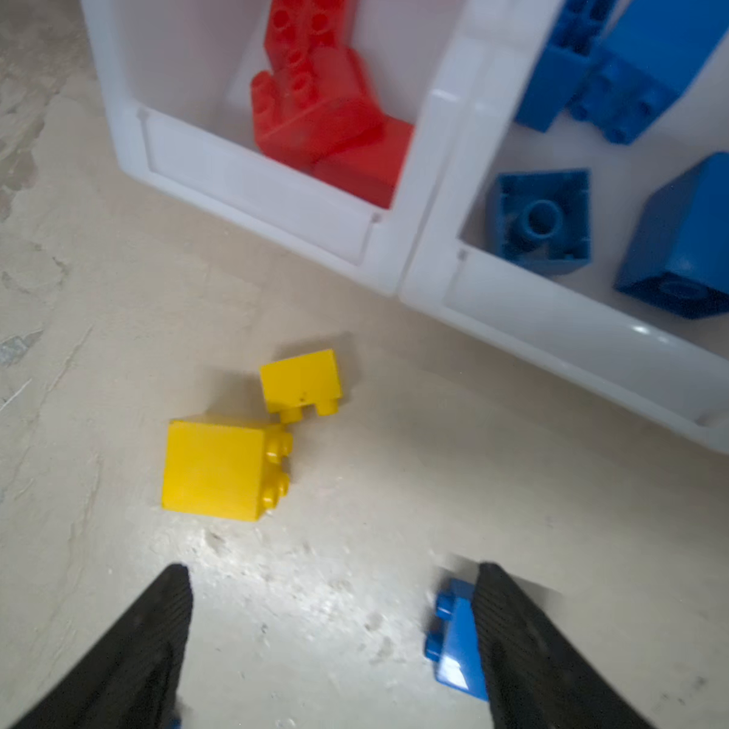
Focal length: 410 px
which direction does the blue lego seen at (x=450, y=638) need to be dragged to reach the large yellow lego seen at (x=217, y=471), right or left? Answer: Left.
Which direction in the image, down or up, should the large yellow lego seen at (x=217, y=471) be moved toward the blue lego seen at (x=450, y=638)? Answer: Down.
The blue lego seen at (x=450, y=638) is the target. Which way does the small yellow lego seen at (x=301, y=379) have to move in the image to reach it, right or left? Answer: Right.
The small yellow lego seen at (x=301, y=379) won't move. To reach it, does the blue lego seen at (x=450, y=638) go up or down in the image? Answer: Up.
